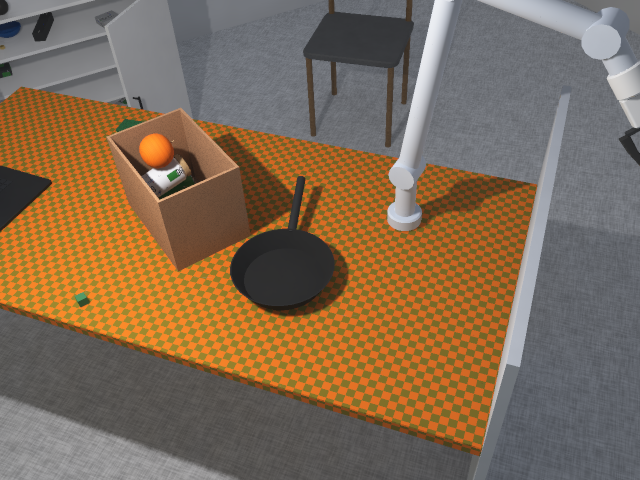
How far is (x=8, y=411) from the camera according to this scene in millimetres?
2215

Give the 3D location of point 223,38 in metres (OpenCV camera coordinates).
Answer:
(-0.592, -1.237, 3.994)

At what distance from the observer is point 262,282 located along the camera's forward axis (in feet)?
4.952

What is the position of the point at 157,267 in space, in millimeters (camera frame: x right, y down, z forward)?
(-390, 66, 1563)

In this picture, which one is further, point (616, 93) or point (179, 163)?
point (179, 163)

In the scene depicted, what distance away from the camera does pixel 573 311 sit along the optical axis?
2.410 meters

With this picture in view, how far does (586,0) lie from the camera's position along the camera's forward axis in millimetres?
4057

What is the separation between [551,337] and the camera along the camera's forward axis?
7.652 ft

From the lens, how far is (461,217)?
163.9 centimetres

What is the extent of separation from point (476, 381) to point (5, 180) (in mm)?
1362

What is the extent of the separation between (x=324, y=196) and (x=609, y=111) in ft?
7.217

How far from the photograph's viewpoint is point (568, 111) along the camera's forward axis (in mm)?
3300

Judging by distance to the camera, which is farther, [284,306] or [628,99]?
[284,306]

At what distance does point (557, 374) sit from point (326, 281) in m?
1.159

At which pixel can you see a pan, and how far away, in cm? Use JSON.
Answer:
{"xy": [283, 264], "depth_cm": 154.7}

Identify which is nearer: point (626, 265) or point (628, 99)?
point (628, 99)

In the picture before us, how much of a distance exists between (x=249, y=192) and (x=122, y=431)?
974 millimetres

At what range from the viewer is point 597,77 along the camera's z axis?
3.508 metres
